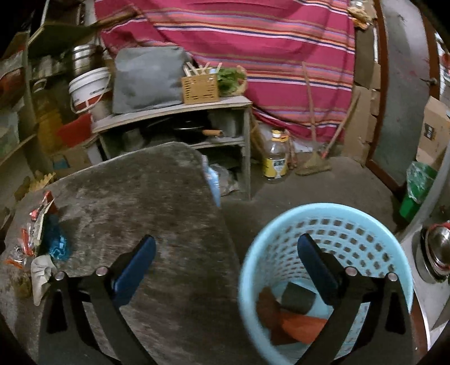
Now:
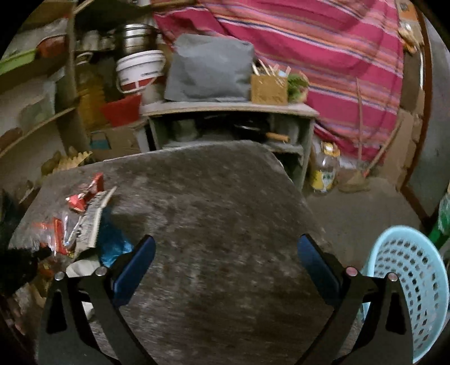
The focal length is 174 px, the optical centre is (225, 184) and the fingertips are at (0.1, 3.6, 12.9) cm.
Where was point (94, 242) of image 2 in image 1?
[40, 236]
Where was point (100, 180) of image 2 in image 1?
[49, 195]
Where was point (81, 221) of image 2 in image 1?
[34, 225]
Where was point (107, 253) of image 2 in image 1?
[51, 245]
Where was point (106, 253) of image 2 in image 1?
[50, 246]
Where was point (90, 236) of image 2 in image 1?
[38, 233]
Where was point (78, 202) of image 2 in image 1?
[36, 214]
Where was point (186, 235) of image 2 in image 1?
[100, 228]
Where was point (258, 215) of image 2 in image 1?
[151, 207]
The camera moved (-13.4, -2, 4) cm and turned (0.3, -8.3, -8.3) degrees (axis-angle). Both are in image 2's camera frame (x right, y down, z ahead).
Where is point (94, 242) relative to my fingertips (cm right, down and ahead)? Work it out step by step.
In image 1: (40, 236)
Lens distortion: significant, but it mostly cancels in the depth
Corrected for the turn = (40, 236) rotated by (-0.3, 8.3, 8.3) degrees = (82, 208)
Parallax in y = 208 - 242 = -34 px
Pixels from centre = 208 - 184 = 24 px
Depth = (focal length · move down - pixels from centre · move ahead) / parallax = (174 · (-2) - 24 · 4) / (-34) = (-348 - 96) / (-34) = -444 / (-34) = 13.1 cm
Right of the camera ≈ -13.3 cm
Down from the camera ≈ 5.9 cm
Offset = (right, down, depth) - fingertips = (-13.3, 5.9, 13.1) - (0.1, 3.6, 12.9) = (-13.4, 2.3, 0.2) cm
Between the fingers? no
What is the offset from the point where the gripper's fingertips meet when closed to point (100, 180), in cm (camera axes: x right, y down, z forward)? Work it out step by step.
In image 1: (49, 195)
Lens distortion: too large to triangulate
Estimated depth ≈ 24.3 cm
Right of the camera ≈ -21.7 cm
Down from the camera ≈ -0.7 cm
Offset = (right, down, depth) - fingertips = (-21.7, -0.7, 24.3) - (0.1, 3.6, 12.9) = (-21.8, -4.3, 11.4) cm
Between the fingers? no
